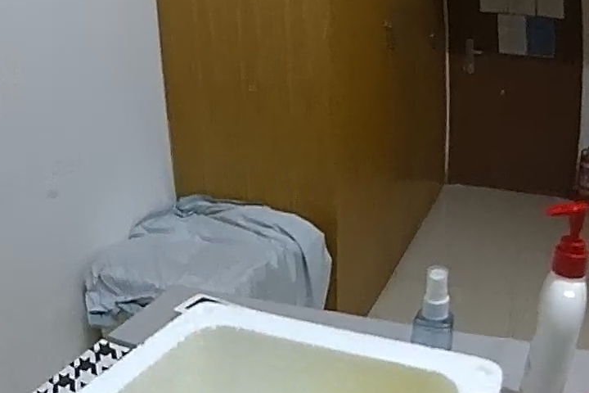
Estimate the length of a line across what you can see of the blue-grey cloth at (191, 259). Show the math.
True span ≈ 70.9 cm
Edges: (85, 271), (325, 244)
Span in the image = √((325 − 85)² + (271 − 244)²) = 242 px
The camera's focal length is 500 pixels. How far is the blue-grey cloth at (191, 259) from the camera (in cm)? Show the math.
Distance = focal length × true span ÷ span in the image = 500 × 70.9 ÷ 242 = 146.5 cm
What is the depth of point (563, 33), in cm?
281.2
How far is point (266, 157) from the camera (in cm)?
154.1
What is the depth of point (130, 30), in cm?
141.9
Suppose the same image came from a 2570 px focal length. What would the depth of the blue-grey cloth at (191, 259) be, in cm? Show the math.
Distance = focal length × true span ÷ span in the image = 2570 × 70.9 ÷ 242 = 752.9 cm
